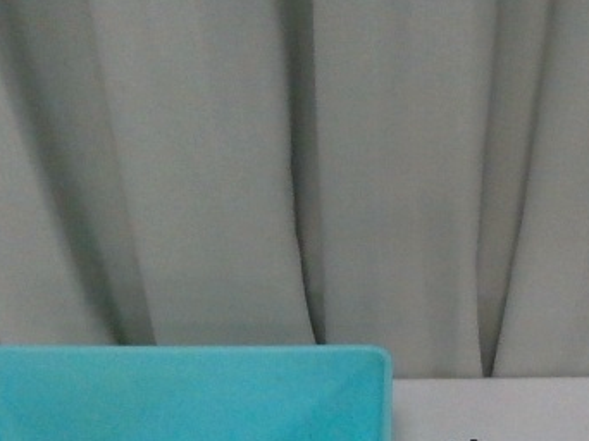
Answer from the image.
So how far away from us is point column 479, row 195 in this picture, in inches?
16.9 in.
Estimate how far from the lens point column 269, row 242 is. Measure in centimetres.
44.8 cm.
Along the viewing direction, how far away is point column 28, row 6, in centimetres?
42.3 cm.
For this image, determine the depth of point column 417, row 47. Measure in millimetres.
387 mm.
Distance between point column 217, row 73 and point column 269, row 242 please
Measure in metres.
0.108 m.
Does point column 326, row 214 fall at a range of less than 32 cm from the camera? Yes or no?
No.
